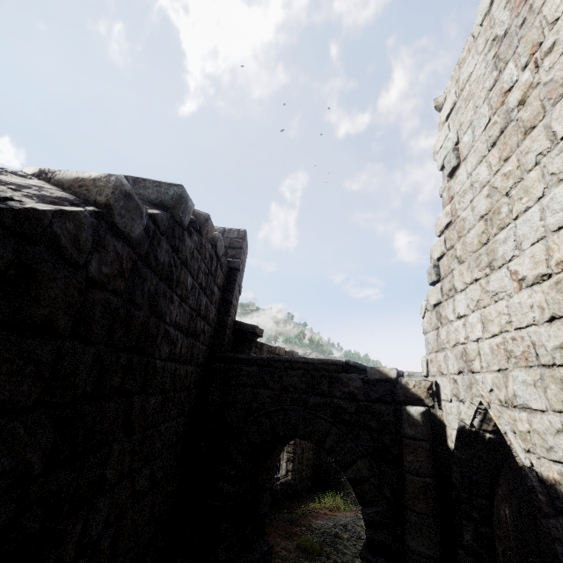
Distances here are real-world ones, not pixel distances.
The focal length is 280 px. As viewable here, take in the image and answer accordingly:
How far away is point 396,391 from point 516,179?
3.84 m

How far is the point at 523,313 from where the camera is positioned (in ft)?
10.2

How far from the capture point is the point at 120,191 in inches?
96.9

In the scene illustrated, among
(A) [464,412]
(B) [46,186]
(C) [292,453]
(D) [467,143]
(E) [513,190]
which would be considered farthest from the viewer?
(C) [292,453]

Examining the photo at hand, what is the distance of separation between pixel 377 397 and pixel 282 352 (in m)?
8.61

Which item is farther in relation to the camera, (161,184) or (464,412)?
(464,412)

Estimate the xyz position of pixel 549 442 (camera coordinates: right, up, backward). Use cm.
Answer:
(254, -152, -267)

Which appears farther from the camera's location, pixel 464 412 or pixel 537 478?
pixel 464 412

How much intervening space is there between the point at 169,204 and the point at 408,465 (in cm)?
547

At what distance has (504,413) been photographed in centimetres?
331

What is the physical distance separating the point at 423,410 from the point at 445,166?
4336 millimetres

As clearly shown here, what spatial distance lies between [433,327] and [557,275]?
9.70ft

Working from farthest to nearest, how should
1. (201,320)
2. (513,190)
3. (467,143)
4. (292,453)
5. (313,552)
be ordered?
(292,453) → (313,552) → (201,320) → (467,143) → (513,190)

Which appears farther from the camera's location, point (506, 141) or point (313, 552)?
point (313, 552)

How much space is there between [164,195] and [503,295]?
4459 mm

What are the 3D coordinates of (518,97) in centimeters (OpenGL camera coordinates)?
(285, 222, -338)

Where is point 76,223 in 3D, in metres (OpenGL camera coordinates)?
(-1.47, 0.42, -2.03)

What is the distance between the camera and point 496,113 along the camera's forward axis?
150 inches

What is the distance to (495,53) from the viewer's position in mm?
3912

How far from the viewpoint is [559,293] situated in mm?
2646

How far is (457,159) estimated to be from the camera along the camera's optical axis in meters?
4.76

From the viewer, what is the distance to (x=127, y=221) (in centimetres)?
263

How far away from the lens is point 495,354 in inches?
139
